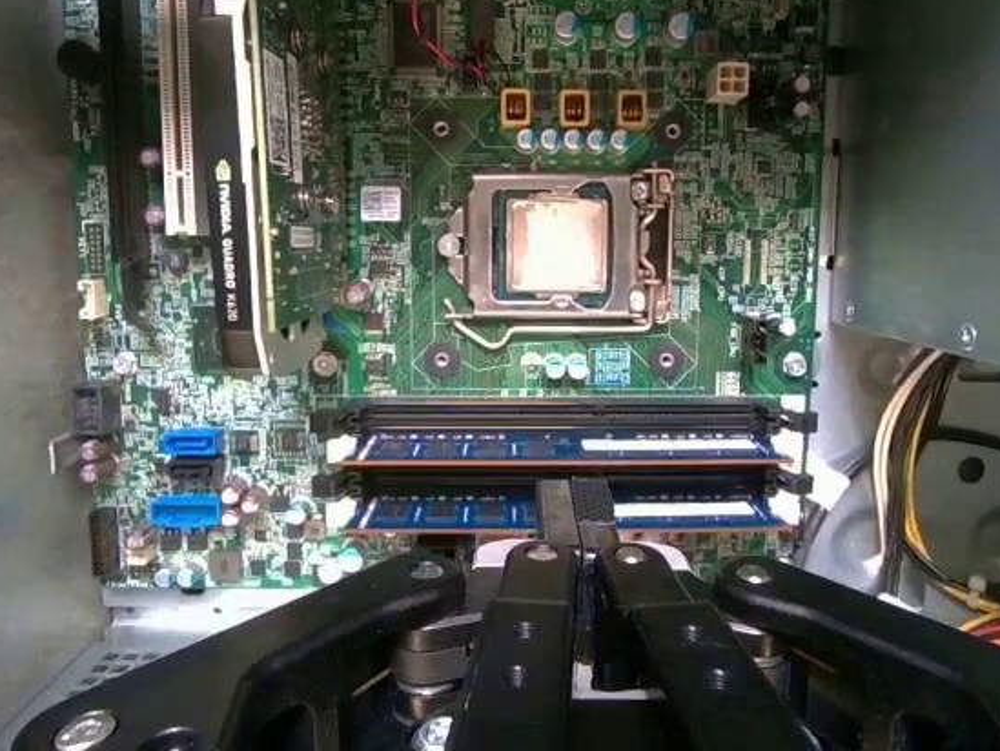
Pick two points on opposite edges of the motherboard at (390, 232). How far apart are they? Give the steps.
Physical span ≈ 24.4 cm
Edge pixels: (79, 232), (816, 232)
Apparent span = 816 - 79 = 737 px
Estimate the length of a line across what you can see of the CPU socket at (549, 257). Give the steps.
Physical span ≈ 7.3 cm
Edge pixels: (447, 261), (669, 254)
Apparent span = sqrt((669 - 447)^2 + (261 - 254)^2) = 222 px
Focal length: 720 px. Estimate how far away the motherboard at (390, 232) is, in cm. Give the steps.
Depth = focal length * physical span / apparent span = 720 * 24.4 / 737 = 23.8 cm
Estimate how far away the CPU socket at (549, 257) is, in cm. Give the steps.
Depth = focal length * physical span / apparent span = 720 * 7.3 / 222 = 23.7 cm
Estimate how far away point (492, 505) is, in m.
0.22
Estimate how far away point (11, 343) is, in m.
0.21
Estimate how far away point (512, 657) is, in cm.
8.7
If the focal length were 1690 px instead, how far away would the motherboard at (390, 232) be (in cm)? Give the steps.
Depth = focal length * physical span / apparent span = 1690 * 24.4 / 737 = 56.0 cm
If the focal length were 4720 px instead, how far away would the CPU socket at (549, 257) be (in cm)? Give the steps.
Depth = focal length * physical span / apparent span = 4720 * 7.3 / 222 = 155.2 cm
